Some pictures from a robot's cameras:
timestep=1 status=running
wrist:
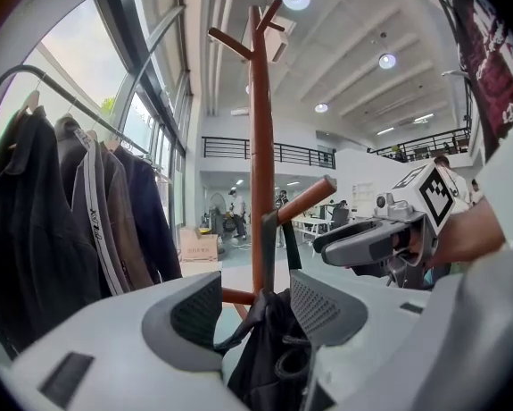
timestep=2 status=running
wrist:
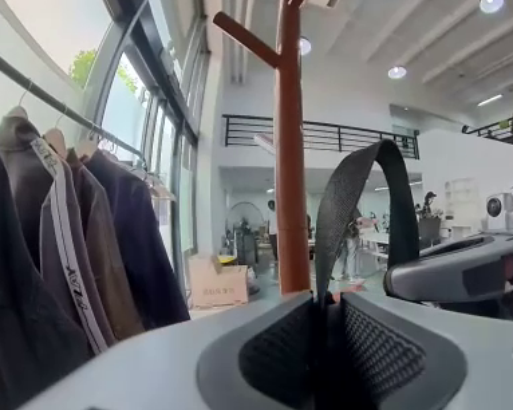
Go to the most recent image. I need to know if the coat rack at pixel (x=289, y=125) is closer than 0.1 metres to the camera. nope
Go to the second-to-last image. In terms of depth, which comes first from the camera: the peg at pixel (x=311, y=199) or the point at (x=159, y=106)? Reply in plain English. the peg at pixel (x=311, y=199)
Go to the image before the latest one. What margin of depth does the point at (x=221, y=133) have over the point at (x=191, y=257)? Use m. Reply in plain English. 2.03 metres, approximately.
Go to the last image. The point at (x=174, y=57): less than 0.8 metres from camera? nope
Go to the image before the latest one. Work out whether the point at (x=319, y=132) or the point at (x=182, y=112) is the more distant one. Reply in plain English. My answer is the point at (x=319, y=132).
